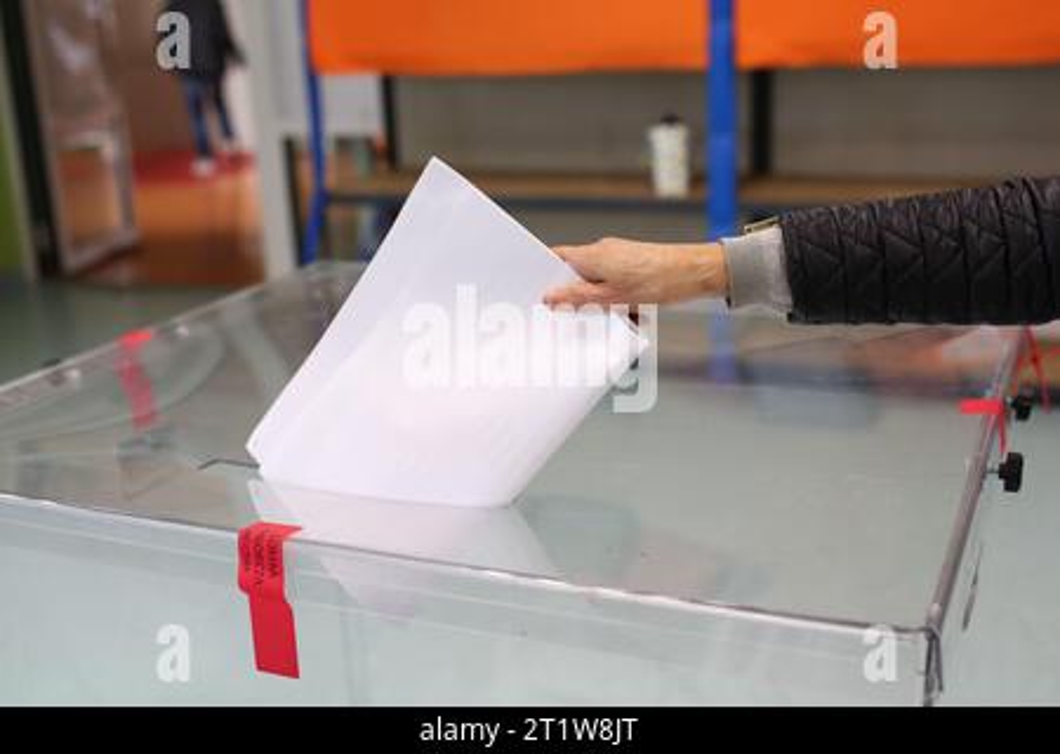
breadth of the white ballot paper at <446, 364>	0.7ft
the grey shirt cuff at <757, 272> / the red seal strip at <269, 597> distance	1.5ft
